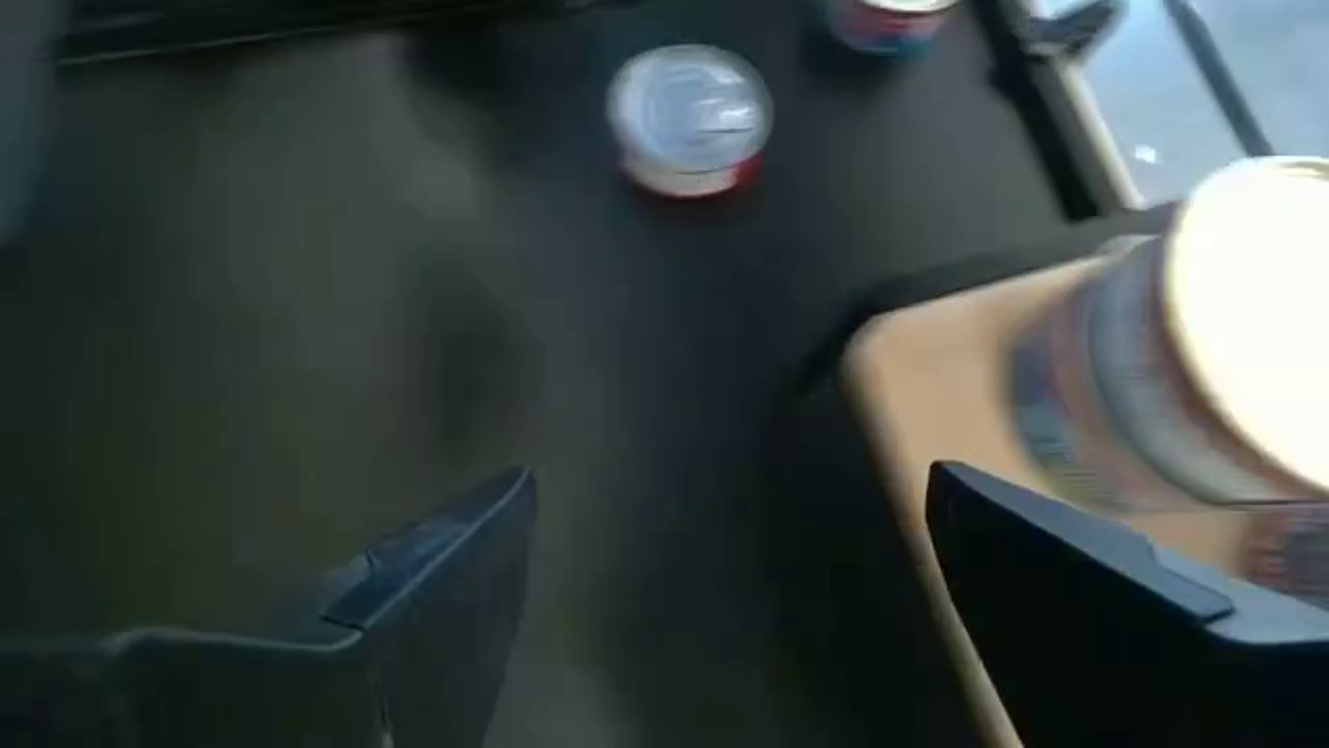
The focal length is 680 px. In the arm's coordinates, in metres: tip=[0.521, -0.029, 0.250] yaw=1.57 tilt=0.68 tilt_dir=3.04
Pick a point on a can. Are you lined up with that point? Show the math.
Can: at (690, 100)
Spot straight below the gripper: (656, 562)
Gap right in the picture ≈ 0.014 m
Gap up in the picture ≈ 0.252 m
Picture right, in the arm's axes = (cos(yaw), sin(yaw)) = (cos(1.57), sin(1.57)) = (0.001, 1.000)
Picture up, in the arm's axes = (-sin(yaw), cos(yaw)) = (-1.000, 0.001)
Move = gap right * picture right + gap up * picture up = 0.014 * (0.001, 1.000) + 0.252 * (-1.000, 0.001) = (-0.252, 0.014) m
Goal = tip + move = (0.521, -0.029) + (-0.252, 0.014) = (0.269, -0.015) m
Distance to move = sqrt((-0.252)^2 + 0.014^2) = 0.252 m
Lined up (within 0.02 m)? 0.252 >= 0.02, so no
